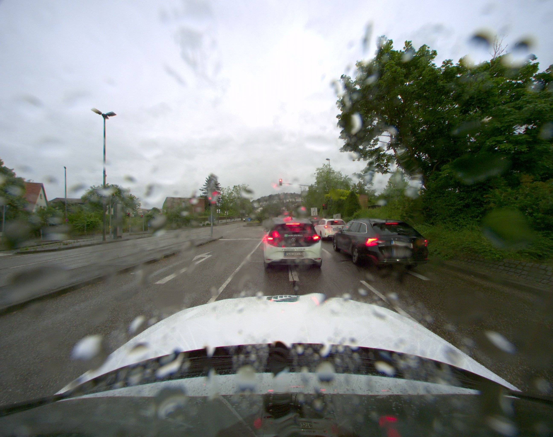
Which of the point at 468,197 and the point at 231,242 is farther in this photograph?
the point at 231,242

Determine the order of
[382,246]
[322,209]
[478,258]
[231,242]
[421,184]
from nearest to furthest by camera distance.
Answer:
[382,246] < [478,258] < [421,184] < [231,242] < [322,209]

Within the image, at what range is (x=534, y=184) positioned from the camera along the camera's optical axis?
6451 millimetres

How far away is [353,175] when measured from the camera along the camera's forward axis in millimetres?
15461

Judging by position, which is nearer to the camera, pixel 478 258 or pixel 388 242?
pixel 388 242

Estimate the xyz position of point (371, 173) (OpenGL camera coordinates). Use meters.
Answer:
(6.94, 3.25, -15.69)

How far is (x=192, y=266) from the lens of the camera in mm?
6748

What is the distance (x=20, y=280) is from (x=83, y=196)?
260 feet

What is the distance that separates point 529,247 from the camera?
551 centimetres

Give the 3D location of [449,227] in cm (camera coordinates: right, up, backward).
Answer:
(699, -41, -855)

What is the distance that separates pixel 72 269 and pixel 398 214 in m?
13.8

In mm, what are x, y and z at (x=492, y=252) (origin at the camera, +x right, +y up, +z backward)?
(5996, -997, -5858)

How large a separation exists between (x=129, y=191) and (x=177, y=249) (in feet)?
271

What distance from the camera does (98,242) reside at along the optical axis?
14.7 meters

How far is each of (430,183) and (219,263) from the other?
948 centimetres

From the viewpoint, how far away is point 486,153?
7.18 meters

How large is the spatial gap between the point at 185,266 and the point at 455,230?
30.8ft

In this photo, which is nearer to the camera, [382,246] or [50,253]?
[382,246]

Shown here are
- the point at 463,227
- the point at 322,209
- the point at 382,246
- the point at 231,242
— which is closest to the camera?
the point at 382,246

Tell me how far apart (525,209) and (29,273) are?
15.2 metres

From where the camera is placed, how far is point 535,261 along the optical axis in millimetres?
4880

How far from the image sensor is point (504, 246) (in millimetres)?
5780

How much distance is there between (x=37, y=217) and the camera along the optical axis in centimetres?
3312
